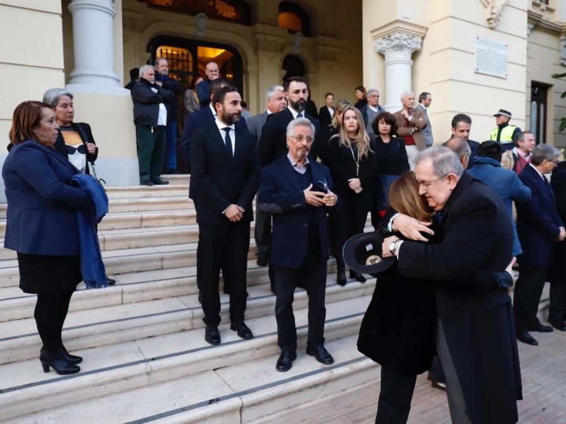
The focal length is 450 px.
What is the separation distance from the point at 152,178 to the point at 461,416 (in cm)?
527

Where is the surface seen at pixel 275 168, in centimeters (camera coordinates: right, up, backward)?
(-6, 34, -350)

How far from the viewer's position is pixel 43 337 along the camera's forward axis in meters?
3.06

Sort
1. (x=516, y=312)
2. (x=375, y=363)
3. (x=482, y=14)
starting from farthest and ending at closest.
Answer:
(x=482, y=14)
(x=516, y=312)
(x=375, y=363)

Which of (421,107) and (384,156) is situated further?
(421,107)

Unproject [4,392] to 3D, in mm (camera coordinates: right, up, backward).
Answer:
(-1752, -1137, -2864)

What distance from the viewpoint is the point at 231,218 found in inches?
138

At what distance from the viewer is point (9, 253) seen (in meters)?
4.42

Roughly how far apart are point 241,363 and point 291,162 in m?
1.65

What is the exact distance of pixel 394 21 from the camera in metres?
8.16

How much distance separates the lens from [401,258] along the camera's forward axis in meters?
2.05

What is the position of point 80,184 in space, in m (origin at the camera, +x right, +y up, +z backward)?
(-1.36, 0.19, -3.05)

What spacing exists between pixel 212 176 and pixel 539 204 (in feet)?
10.6

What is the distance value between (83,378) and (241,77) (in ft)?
28.5

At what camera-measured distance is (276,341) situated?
3.70m

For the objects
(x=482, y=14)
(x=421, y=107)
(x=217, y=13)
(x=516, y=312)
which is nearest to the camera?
(x=516, y=312)

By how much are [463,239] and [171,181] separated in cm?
554

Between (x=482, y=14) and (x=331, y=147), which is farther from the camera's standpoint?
(x=482, y=14)

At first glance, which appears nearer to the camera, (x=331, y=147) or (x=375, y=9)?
(x=331, y=147)

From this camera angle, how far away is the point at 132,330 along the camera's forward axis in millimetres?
3644

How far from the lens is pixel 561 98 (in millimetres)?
13239

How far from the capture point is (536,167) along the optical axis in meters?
4.57

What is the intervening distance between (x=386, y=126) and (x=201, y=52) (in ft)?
21.1
